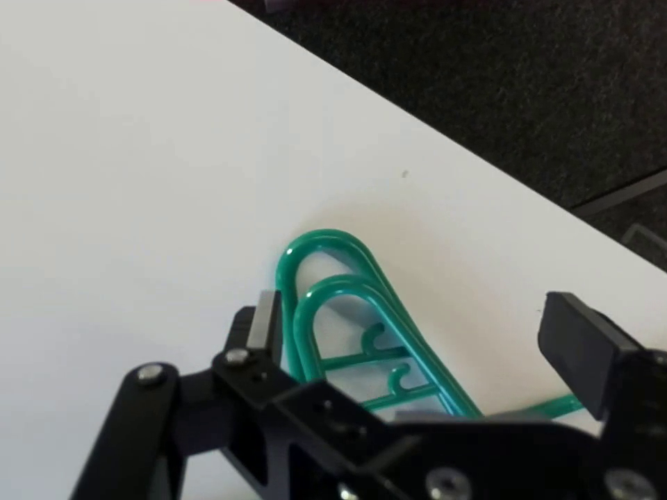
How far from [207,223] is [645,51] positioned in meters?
1.12

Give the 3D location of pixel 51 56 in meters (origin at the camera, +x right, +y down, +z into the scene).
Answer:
(-0.121, -0.083, 0.200)

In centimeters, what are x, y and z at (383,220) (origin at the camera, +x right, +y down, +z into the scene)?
(2.3, -1.4, 22.2)

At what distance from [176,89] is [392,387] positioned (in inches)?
6.45

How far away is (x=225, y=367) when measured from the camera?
110 millimetres

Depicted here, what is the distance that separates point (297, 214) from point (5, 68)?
0.459 feet

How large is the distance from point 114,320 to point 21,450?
0.08m

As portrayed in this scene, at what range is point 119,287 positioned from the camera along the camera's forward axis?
0.21 m

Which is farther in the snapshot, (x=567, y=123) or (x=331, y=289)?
(x=567, y=123)

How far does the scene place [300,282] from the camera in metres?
0.22

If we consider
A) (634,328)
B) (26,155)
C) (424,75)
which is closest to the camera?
(26,155)

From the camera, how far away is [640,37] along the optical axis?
99.2 centimetres

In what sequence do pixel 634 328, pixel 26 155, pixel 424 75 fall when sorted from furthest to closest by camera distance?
pixel 424 75 > pixel 634 328 > pixel 26 155

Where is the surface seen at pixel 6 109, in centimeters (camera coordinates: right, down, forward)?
(-14.2, -6.1, 20.1)

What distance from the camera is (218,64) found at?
207 millimetres

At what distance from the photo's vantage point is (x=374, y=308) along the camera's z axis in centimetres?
21.2

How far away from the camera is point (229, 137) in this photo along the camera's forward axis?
0.21 meters

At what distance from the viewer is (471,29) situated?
3.140 feet

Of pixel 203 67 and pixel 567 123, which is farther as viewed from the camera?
pixel 567 123

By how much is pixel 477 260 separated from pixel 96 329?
18.1 cm

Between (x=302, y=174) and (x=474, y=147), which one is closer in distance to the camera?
(x=302, y=174)

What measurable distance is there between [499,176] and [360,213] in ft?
0.22

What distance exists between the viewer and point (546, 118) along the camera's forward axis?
3.256ft
